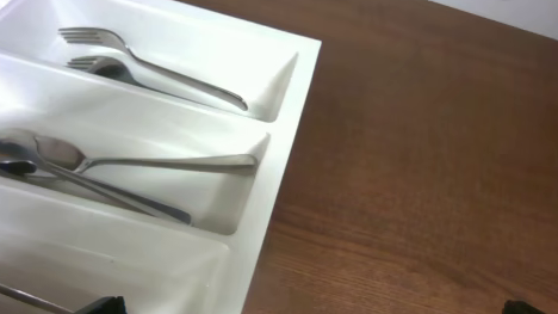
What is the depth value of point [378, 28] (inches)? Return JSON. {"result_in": 20.0}
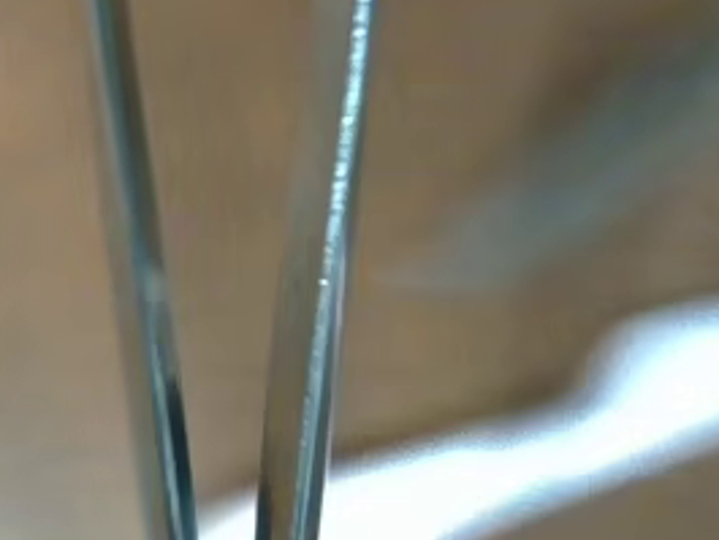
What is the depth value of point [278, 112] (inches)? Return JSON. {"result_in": 6.4}
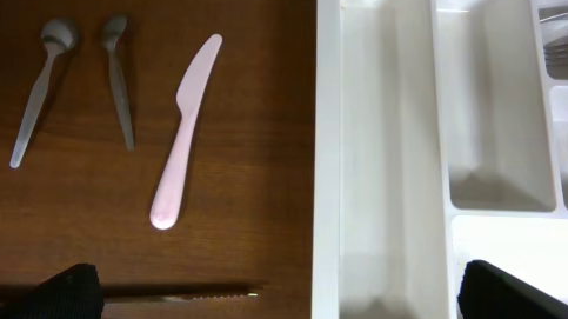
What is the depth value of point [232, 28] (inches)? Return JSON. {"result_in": 13.4}
